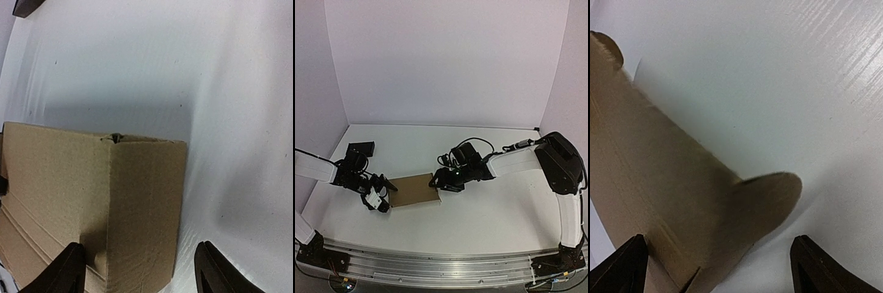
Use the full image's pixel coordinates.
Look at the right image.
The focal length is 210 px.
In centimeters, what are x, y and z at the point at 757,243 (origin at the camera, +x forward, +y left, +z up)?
(11.5, -1.3, -5.8)

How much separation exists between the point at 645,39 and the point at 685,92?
0.306 ft

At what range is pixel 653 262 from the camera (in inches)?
3.96

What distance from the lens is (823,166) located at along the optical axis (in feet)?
0.305

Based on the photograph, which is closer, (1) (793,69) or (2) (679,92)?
(1) (793,69)

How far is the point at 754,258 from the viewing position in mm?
118

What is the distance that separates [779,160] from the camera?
10.6 cm

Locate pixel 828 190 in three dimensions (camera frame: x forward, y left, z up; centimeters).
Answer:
(9.2, -4.4, -2.1)

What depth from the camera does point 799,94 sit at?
9.8 cm

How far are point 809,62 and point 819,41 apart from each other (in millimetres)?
12

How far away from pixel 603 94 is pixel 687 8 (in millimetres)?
96

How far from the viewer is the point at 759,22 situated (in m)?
0.106

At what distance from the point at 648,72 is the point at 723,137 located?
0.351ft

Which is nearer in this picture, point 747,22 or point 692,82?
point 747,22

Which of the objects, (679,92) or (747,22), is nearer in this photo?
(747,22)

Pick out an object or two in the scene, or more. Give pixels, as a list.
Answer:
- paper box (653,177)

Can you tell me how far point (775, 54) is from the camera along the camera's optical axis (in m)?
0.103

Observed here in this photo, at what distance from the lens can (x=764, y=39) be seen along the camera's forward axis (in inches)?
4.16
